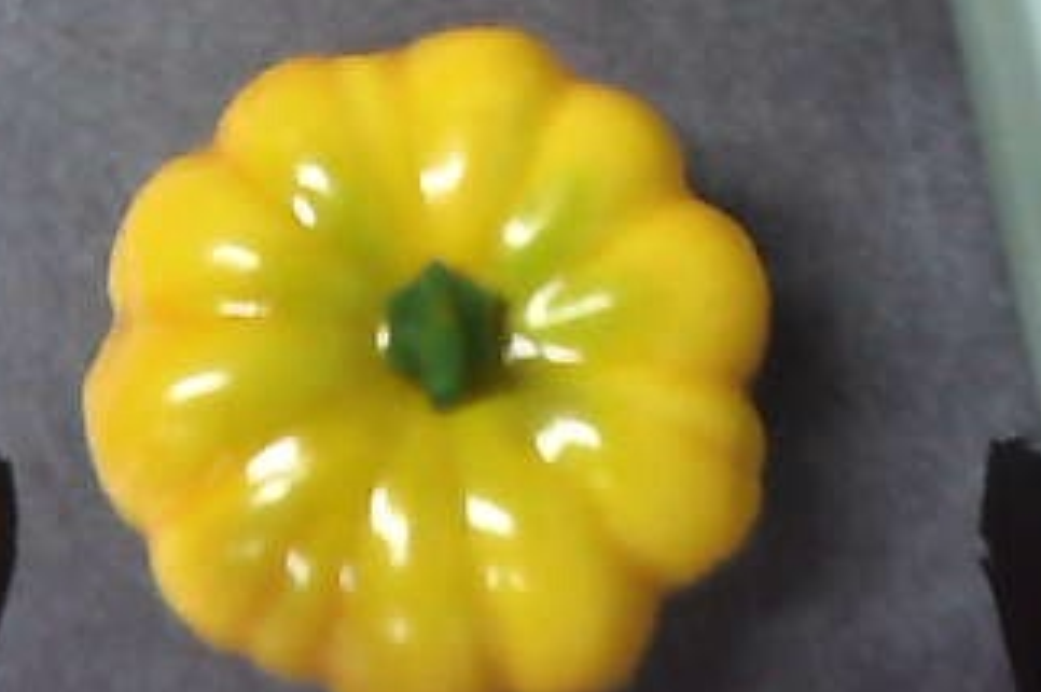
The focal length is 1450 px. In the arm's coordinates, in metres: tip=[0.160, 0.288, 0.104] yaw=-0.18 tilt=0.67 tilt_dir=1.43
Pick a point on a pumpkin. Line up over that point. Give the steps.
Pumpkin: at (431, 376)
Spot straight below the gripper: (514, 514)
Offset right in the picture ≈ -0.009 m
Offset up in the picture ≈ 0.014 m
Picture right, in the arm's axes = (cos(yaw), sin(yaw)) = (cos(-0.18), sin(-0.18)) = (0.984, -0.179)
Picture up, in the arm's axes = (-sin(yaw), cos(yaw)) = (0.179, 0.984)
Move = offset right × picture right + offset up × picture up = -0.009 × (0.984, -0.179) + 0.014 × (0.179, 0.984) = (-0.006, 0.015) m
New position = tip + move = (0.160, 0.288) + (-0.006, 0.015) = (0.154, 0.303) m
Length of the move = √((-0.006)² + 0.015²) = 0.016 m
Already lined up (within 0.02 m)? 0.016 < 0.02, so yes
